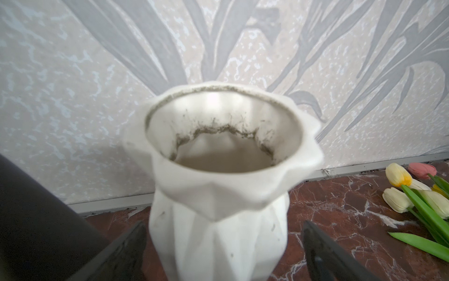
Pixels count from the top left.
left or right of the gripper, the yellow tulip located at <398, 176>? Right.
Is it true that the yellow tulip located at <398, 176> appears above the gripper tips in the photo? Yes.
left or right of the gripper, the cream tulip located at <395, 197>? Right.
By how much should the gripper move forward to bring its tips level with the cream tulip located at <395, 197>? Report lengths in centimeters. Roughly 15.7 cm.
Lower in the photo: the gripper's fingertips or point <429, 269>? Point <429, 269>.
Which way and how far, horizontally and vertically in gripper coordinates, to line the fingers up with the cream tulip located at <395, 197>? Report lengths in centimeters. 33.1 cm right and 13.8 cm down.
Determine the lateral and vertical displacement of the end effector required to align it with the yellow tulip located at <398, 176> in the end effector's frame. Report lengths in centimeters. 35.4 cm right and 11.4 cm down.
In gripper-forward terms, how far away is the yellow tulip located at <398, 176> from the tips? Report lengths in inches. Roughly 7.3 in.
